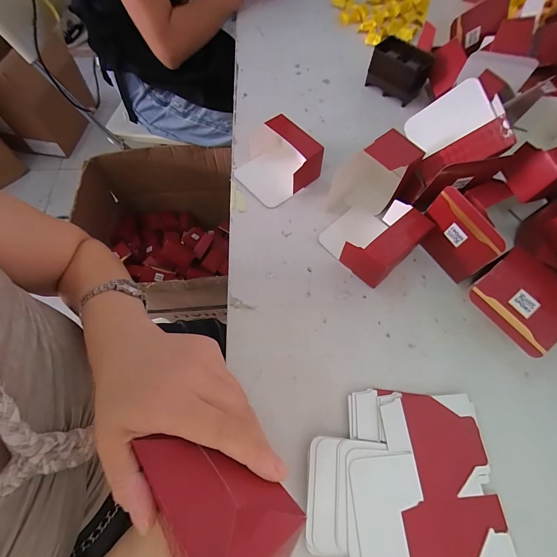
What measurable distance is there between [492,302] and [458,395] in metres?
0.110

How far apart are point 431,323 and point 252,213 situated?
0.938 ft

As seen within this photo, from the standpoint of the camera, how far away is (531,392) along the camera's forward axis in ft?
1.098

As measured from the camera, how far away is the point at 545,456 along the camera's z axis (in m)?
0.309

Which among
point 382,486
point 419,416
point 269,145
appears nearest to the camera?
point 382,486

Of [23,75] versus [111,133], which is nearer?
[111,133]

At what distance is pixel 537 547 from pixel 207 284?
660 mm

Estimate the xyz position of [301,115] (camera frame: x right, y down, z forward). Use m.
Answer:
(0.039, -0.279, 0.510)

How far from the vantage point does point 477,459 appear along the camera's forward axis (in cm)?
30.2

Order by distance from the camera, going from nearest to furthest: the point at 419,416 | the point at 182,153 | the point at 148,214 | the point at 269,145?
the point at 419,416
the point at 269,145
the point at 182,153
the point at 148,214

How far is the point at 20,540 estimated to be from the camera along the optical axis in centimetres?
17.8

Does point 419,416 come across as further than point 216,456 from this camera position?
Yes

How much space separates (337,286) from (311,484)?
22.4 cm

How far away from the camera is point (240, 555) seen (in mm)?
128

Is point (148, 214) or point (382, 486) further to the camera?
point (148, 214)

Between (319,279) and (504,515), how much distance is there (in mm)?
303

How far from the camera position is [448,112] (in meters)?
0.404

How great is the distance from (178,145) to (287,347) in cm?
81.9

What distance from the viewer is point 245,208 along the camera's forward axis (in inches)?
17.26

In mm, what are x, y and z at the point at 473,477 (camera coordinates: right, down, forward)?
(197, 203, 295)

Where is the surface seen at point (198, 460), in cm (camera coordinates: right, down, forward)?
(-4.6, 10.5, 16.3)

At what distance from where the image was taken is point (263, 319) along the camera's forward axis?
0.369 metres

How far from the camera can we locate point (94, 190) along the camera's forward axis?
3.271ft
